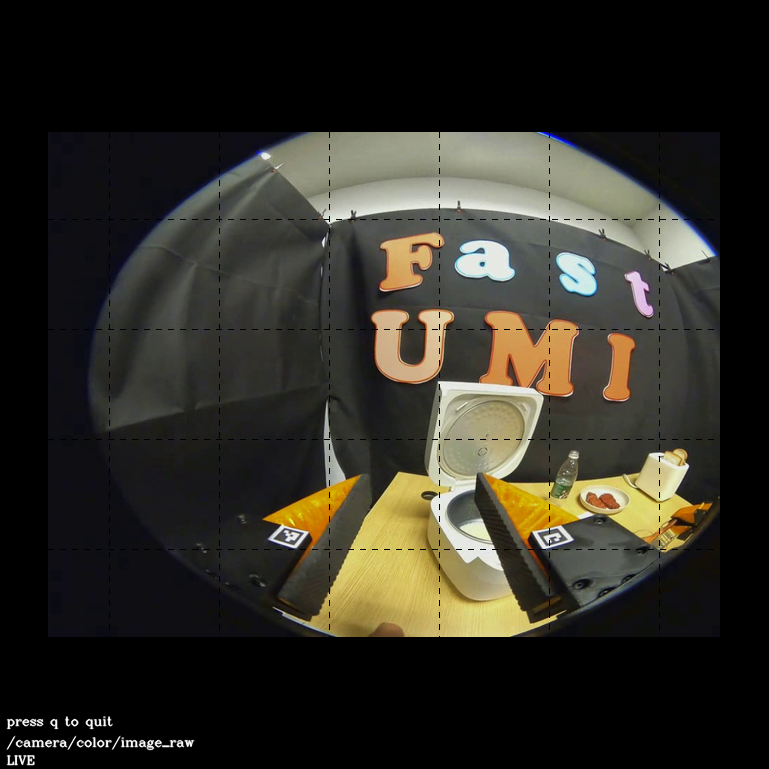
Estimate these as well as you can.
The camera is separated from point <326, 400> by 92.8 centimetres.
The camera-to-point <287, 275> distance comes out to 67.4 centimetres.
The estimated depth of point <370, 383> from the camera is 89.6 centimetres.
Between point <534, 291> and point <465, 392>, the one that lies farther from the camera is point <534, 291>.
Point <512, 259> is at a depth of 61.3 centimetres.
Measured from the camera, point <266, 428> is 58.9 centimetres away.
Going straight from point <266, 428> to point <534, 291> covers 101.4 centimetres.
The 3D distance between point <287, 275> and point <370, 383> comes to 57.9 centimetres.
